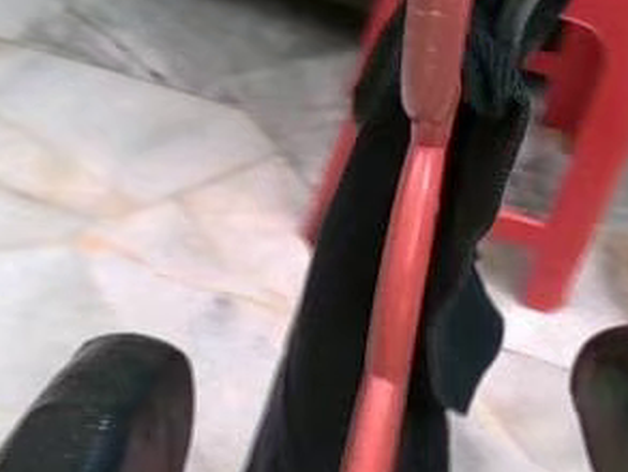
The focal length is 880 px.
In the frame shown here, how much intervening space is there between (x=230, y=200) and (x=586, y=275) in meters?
0.489

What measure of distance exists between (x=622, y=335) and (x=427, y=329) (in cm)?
16.5

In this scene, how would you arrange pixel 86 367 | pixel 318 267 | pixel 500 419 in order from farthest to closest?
1. pixel 500 419
2. pixel 318 267
3. pixel 86 367

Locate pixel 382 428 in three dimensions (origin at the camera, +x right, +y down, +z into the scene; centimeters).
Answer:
(1.0, 2.8, 12.6)

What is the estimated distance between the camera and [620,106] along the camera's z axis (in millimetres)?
898

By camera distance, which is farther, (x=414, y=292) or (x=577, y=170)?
(x=577, y=170)

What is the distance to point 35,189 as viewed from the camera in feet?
3.487

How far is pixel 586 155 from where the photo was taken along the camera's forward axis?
96.4 cm

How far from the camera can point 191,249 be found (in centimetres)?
104.4

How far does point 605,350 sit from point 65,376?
0.208 feet

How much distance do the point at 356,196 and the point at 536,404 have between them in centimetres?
80.0

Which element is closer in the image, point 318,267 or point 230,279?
point 318,267

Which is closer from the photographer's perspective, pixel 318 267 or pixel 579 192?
pixel 318 267

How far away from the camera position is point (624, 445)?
9.2 centimetres

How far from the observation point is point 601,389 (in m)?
0.103

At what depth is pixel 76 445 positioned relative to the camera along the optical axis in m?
0.069

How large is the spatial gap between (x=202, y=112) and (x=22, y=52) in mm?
260

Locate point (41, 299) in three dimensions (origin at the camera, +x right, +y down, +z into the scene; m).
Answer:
(-0.305, 0.071, 0.970)

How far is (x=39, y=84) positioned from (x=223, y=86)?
0.244 meters

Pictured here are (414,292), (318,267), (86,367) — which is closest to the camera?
(86,367)

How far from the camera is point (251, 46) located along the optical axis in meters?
1.283

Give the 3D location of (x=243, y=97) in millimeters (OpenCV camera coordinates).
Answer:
(-97, -188, 1214)

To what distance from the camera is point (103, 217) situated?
1.051 m
